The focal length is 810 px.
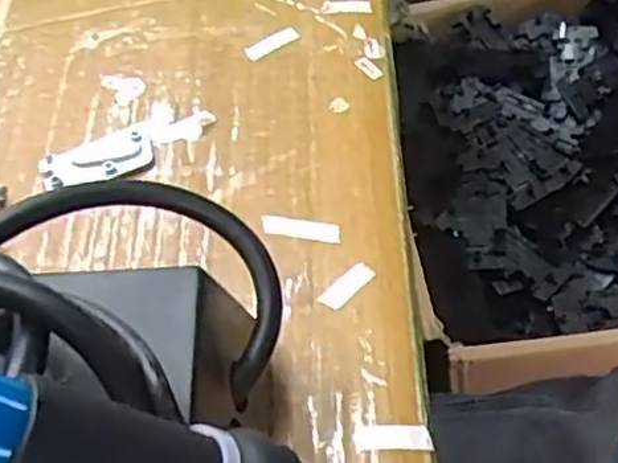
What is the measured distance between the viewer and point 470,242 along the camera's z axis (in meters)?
0.718

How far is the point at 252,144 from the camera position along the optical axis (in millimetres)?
257

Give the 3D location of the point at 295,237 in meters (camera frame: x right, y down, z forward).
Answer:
(-0.004, 0.002, 0.234)

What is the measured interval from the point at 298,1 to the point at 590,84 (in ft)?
1.948

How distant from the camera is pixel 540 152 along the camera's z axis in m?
0.777

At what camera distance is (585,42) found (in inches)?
32.80

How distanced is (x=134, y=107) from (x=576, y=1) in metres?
0.736

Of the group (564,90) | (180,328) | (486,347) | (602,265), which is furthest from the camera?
(564,90)

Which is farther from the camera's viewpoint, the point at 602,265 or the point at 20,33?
the point at 602,265

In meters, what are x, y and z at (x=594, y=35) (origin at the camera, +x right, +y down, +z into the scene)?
(0.301, -0.207, 0.836)

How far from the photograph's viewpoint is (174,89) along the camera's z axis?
0.274 m

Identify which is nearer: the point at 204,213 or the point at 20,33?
the point at 204,213

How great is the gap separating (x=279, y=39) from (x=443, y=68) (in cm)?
61.5

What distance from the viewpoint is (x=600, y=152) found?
2.469ft

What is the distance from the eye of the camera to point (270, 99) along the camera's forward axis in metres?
0.270

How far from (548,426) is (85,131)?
277 millimetres

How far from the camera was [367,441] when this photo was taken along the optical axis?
0.197 meters

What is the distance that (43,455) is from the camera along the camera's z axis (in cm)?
10.3

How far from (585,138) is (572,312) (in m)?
0.204

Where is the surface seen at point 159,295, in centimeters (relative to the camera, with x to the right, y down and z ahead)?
(-3.1, 1.3, 17.0)

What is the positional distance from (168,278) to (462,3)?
805 millimetres

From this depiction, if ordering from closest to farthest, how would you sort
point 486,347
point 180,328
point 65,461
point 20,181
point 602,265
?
point 65,461, point 180,328, point 20,181, point 486,347, point 602,265

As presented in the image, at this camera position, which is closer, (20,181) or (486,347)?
(20,181)
